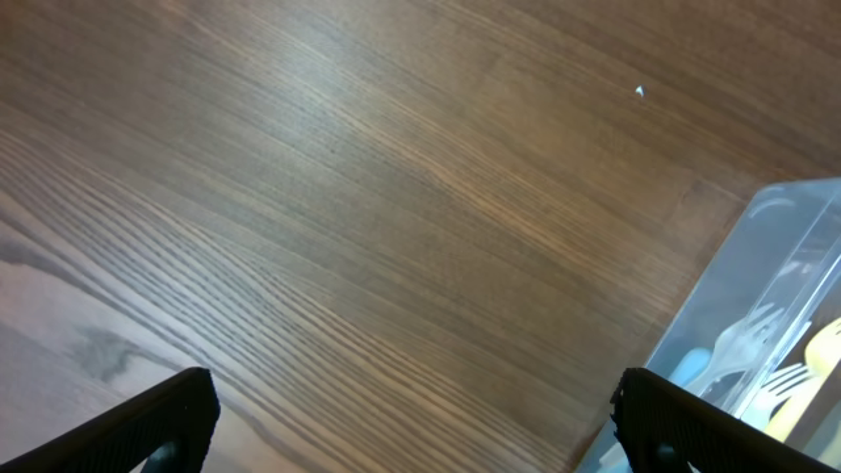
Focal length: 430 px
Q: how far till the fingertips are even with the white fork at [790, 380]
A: roughly 16.0 centimeters
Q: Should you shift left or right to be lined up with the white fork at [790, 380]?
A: right
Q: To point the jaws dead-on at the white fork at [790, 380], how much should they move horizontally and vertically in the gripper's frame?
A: right by 26.9 centimeters; down by 15.6 centimeters
